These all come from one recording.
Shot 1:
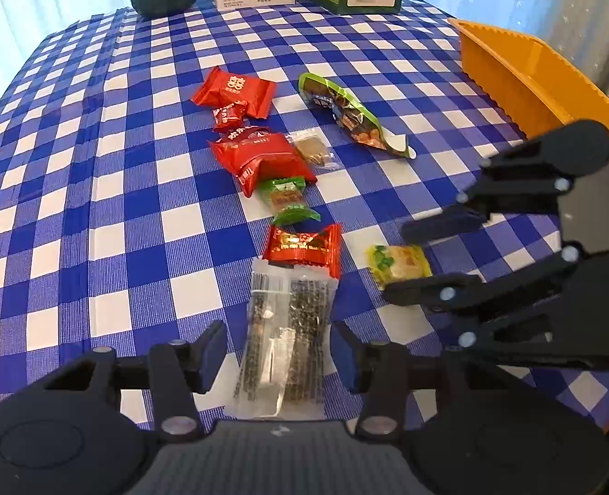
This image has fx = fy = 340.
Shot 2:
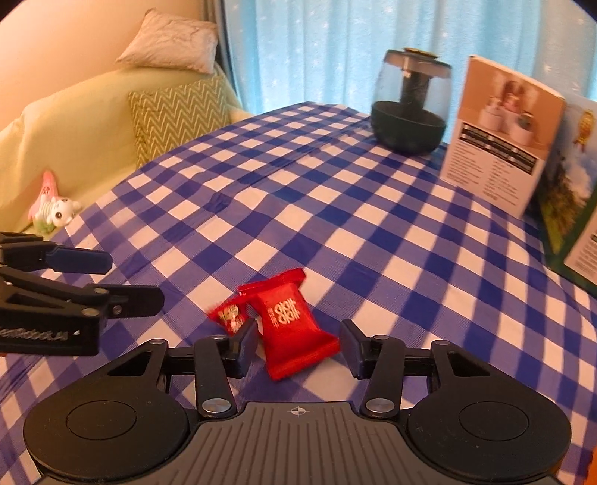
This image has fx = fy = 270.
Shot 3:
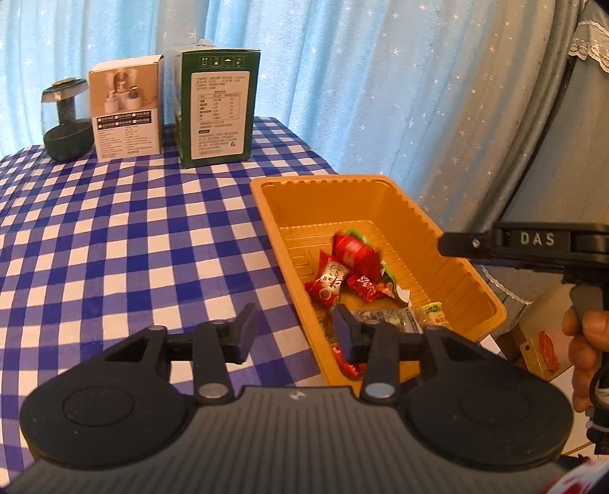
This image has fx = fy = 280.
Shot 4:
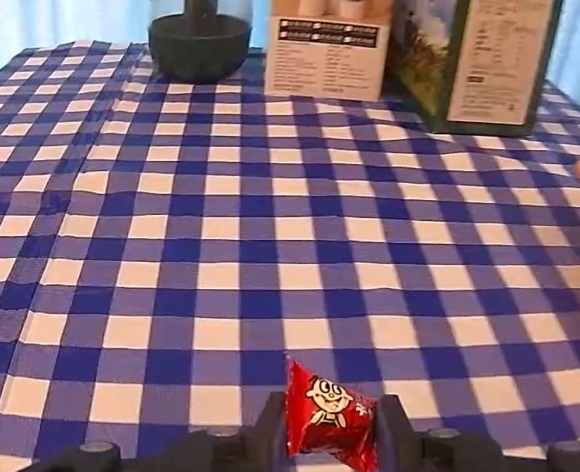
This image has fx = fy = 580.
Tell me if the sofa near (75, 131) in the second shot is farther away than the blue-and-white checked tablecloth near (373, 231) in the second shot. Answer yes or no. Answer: yes
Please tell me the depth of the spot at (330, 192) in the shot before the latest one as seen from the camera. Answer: I'd say 379 millimeters.
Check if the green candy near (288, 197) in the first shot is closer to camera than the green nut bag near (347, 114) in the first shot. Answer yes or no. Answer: yes
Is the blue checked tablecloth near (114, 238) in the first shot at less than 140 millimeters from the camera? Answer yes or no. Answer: no
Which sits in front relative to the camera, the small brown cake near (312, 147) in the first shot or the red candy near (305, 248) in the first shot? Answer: The red candy is closer to the camera.
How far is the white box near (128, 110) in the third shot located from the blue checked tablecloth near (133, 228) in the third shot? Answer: Roughly 247 millimeters in a straight line.
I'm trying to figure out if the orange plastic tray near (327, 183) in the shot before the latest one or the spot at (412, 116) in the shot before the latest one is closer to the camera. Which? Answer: The orange plastic tray near (327, 183) in the shot before the latest one, by the look of it.
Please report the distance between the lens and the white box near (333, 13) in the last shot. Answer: About 605 millimeters.
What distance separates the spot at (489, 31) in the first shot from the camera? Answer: It's about 350 millimeters away.
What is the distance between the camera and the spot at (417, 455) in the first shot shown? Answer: Its depth is about 51 millimeters.
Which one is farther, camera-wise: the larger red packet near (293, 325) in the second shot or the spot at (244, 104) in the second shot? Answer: The spot at (244, 104) in the second shot is further away.
